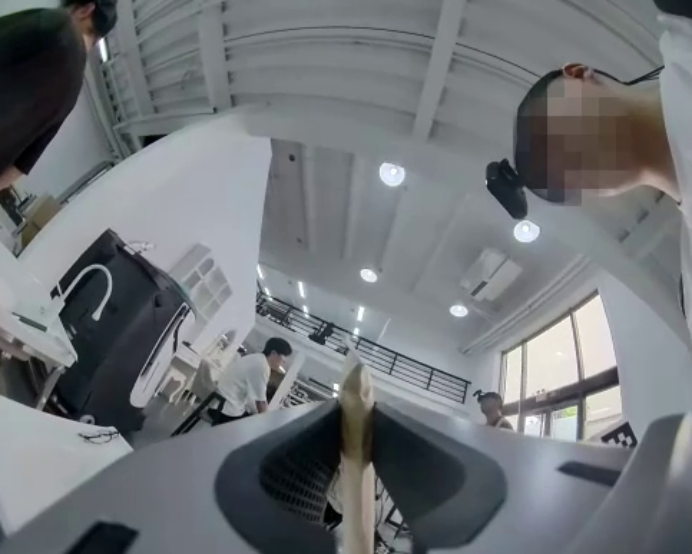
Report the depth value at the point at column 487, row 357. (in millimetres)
approximately 5799 millimetres
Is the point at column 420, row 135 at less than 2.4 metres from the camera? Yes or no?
yes
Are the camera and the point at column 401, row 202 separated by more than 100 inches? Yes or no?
yes
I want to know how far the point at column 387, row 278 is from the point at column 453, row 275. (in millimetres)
approximately 2203 millimetres
